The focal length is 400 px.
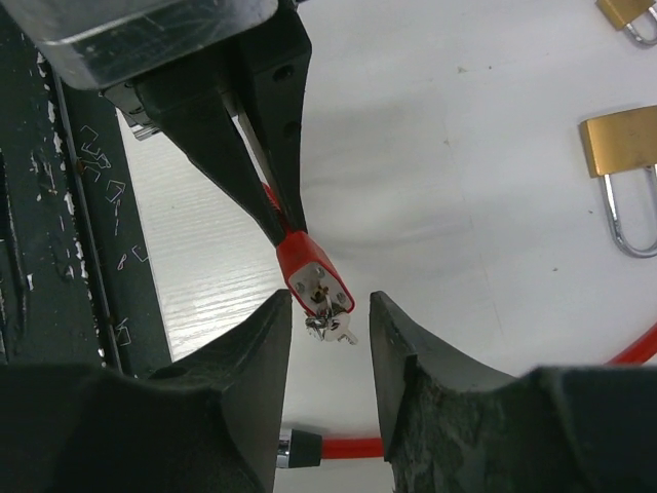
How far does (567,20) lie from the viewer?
0.327 metres

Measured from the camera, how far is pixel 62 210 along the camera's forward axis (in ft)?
0.937

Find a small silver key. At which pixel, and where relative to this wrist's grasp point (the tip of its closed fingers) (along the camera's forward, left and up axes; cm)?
[334, 327], offset (1.8, -0.2, -1.3)

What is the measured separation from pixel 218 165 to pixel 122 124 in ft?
0.647

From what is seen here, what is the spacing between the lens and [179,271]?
288 mm

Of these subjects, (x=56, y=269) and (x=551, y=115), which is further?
(x=551, y=115)

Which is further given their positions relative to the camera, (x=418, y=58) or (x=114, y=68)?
(x=418, y=58)

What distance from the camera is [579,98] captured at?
0.321 metres

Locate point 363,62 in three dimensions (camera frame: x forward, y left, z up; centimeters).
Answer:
(31.2, -2.5, 14.7)

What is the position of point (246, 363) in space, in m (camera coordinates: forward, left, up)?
(0.081, 0.017, -0.023)

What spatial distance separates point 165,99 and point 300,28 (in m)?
0.044

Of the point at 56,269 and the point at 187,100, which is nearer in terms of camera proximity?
the point at 187,100

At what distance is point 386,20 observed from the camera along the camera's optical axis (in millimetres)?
316

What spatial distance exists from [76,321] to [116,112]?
6.35 inches

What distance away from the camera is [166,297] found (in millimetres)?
286

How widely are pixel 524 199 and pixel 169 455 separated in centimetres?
31.8

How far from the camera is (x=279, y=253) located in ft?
0.599

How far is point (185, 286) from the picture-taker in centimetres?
28.8
